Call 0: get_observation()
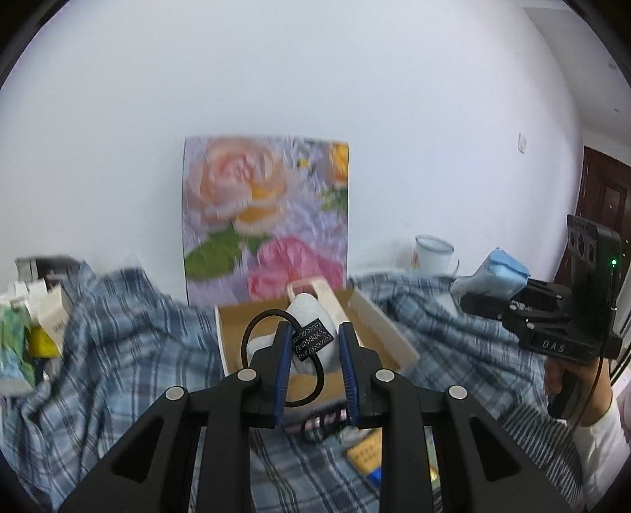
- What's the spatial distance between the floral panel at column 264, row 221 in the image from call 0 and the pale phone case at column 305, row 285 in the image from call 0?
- 129 mm
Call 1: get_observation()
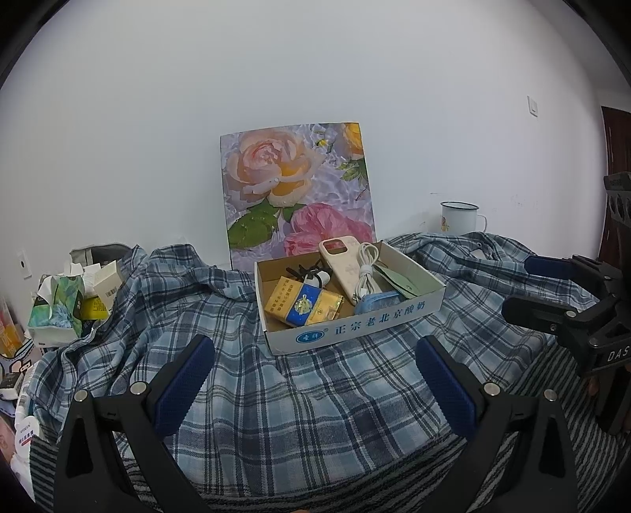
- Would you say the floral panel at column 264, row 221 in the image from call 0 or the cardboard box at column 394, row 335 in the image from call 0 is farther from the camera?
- the floral panel
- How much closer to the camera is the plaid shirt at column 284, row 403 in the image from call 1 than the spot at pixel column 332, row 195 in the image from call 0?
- 236 mm
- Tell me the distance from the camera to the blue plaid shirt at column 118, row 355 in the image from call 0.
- 242 mm
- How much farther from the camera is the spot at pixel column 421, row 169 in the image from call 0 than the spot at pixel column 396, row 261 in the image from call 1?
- 154 mm
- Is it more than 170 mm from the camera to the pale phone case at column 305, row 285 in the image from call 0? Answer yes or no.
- yes
